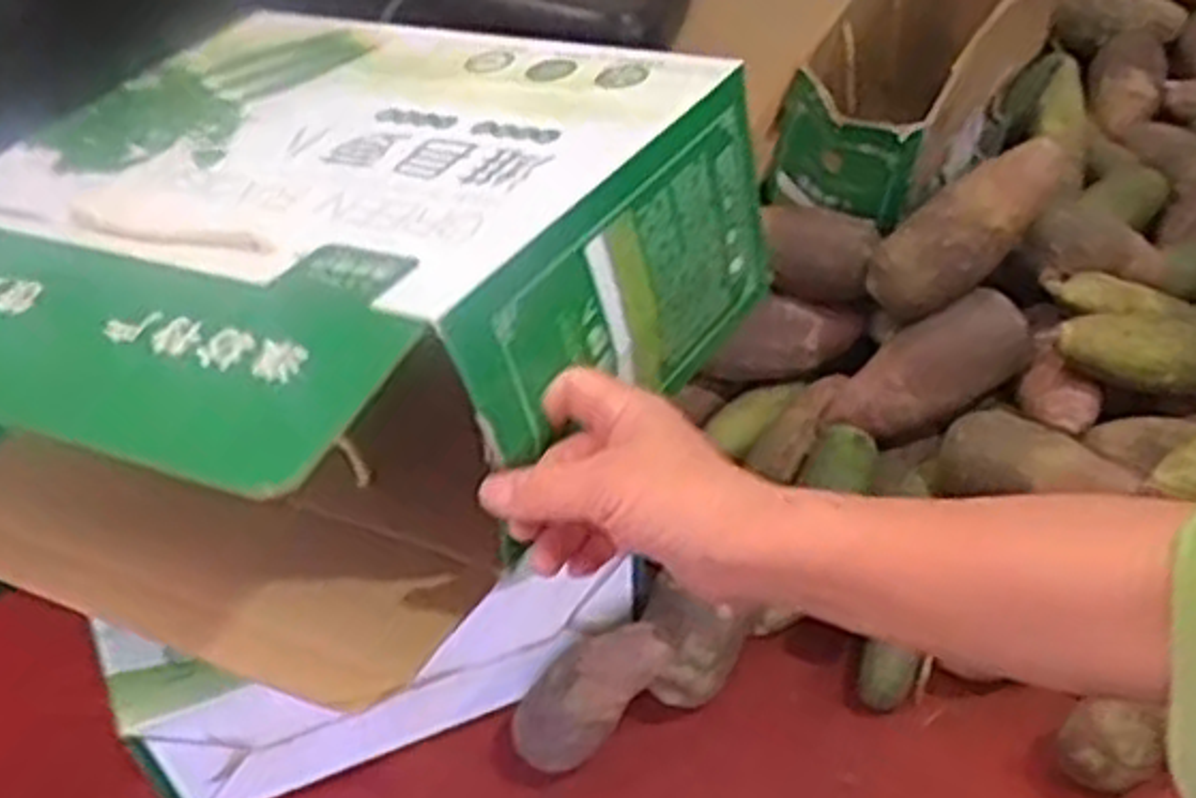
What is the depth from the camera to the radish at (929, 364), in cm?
98.8
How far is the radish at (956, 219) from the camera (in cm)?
97.0
